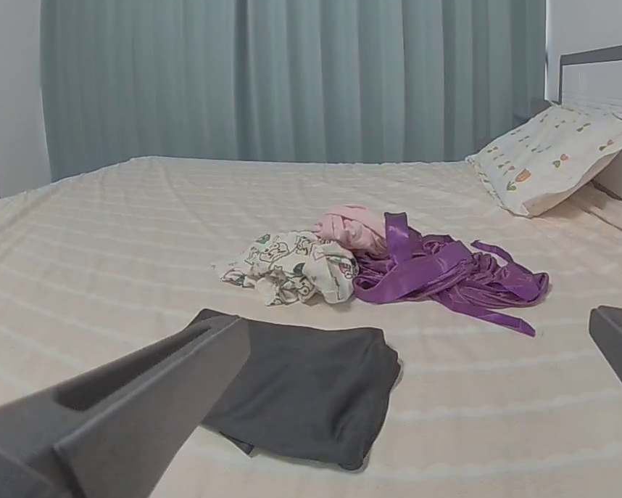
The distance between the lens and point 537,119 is 1196 mm.
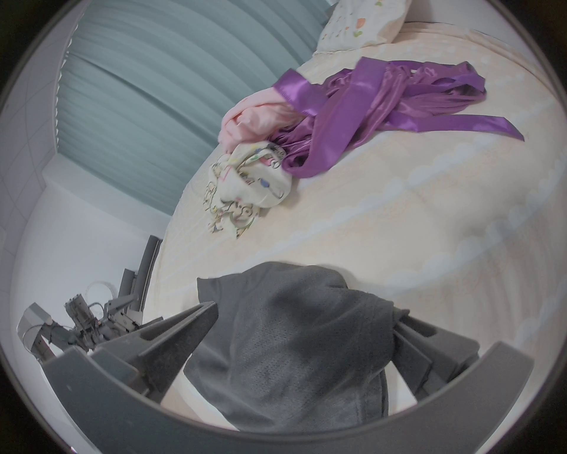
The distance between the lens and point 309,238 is 164 mm.
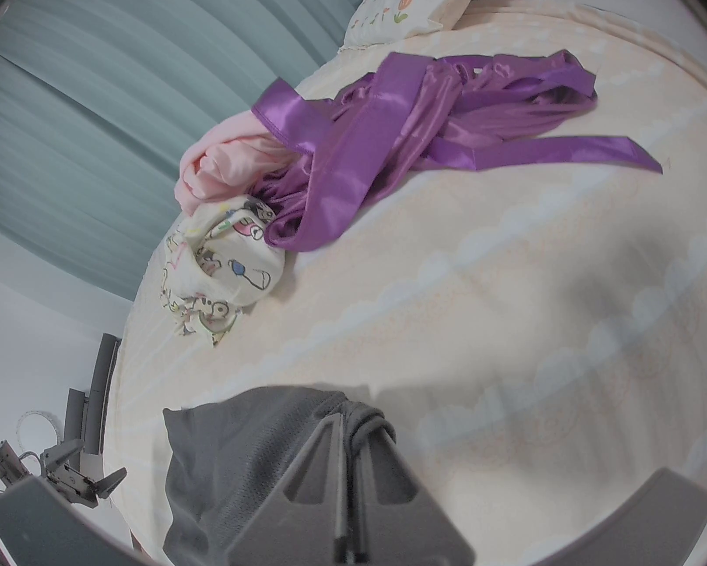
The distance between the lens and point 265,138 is 182 mm.
